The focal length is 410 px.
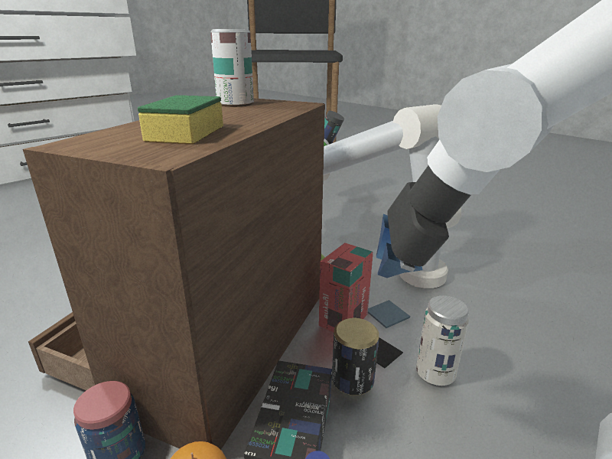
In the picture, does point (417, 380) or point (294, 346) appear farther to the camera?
point (294, 346)

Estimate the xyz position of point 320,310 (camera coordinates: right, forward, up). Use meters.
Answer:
(0.029, 0.823, -0.164)

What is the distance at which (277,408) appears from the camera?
58.3cm

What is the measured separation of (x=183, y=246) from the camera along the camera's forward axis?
0.427m

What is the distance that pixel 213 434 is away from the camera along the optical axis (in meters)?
0.561

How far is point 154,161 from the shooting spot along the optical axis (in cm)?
41.5

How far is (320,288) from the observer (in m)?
0.799

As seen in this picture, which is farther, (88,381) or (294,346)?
(294,346)

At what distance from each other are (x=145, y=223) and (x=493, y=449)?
1.897ft

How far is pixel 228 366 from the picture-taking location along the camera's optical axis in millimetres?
569

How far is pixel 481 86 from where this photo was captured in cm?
33.4

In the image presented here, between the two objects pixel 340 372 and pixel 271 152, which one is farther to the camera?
pixel 340 372

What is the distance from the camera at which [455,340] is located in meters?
0.651

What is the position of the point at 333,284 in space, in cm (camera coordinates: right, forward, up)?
(5.3, 77.5, -10.4)

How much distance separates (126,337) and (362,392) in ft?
1.258

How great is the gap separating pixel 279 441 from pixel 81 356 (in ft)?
1.409

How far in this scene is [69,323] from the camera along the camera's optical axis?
2.413 ft

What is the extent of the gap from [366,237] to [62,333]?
79.6cm

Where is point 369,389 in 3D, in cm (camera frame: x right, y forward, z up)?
(10.8, 68.6, -27.1)

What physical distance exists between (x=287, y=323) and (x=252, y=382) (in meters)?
0.137

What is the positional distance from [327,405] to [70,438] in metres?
0.389
